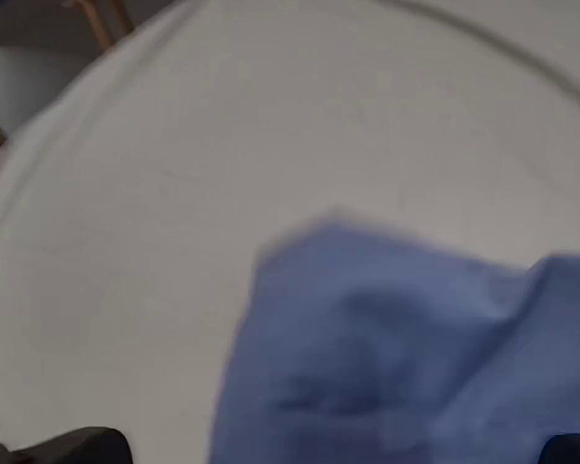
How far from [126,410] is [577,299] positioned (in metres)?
0.28

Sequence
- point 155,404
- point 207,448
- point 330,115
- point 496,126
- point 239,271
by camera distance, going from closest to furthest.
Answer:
point 207,448
point 155,404
point 239,271
point 496,126
point 330,115

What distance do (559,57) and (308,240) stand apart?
14.46 inches

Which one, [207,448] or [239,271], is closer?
[207,448]

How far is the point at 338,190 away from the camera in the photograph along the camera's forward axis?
242mm

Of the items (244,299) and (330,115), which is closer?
(244,299)

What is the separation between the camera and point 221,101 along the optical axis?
34.7cm

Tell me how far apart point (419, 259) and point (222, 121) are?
226 mm

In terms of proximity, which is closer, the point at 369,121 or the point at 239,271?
the point at 239,271

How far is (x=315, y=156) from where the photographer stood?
0.27 metres

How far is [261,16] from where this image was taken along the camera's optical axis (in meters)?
0.48

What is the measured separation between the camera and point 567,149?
8.54 inches

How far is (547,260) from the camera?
173mm

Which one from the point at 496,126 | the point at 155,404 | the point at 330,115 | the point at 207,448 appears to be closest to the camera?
the point at 207,448

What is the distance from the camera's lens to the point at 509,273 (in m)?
0.18

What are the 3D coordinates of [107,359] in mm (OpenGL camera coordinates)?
(-122, -81, -204)

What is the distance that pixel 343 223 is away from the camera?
224 mm

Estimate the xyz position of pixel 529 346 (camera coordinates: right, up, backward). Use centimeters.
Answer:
(12.7, -6.0, -15.1)

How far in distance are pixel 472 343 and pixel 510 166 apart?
0.14 m

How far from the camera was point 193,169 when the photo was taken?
0.953 feet

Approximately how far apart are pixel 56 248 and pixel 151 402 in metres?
0.19

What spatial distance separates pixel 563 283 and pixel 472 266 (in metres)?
0.06

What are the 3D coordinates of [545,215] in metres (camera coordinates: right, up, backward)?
(0.169, 0.014, -0.192)
